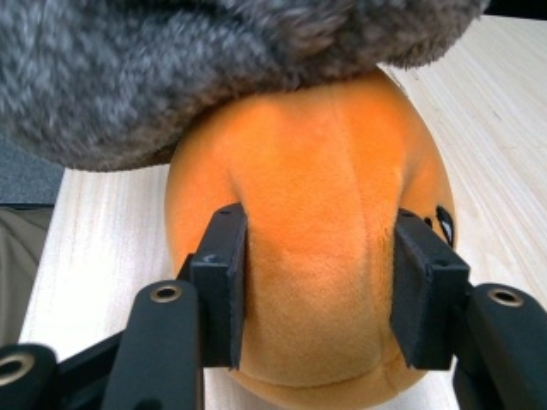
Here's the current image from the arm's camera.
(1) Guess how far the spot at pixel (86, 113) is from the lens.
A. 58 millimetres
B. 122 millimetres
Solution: B
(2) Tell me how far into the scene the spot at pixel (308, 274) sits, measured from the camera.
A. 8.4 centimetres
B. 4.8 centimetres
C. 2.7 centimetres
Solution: A
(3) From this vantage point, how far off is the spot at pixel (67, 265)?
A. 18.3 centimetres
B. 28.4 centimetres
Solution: A
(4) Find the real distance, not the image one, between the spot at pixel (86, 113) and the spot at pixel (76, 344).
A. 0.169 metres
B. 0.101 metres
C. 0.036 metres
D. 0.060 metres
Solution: B
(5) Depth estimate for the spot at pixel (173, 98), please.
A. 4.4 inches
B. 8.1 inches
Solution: A
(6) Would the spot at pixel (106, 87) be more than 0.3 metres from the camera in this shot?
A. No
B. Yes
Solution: A
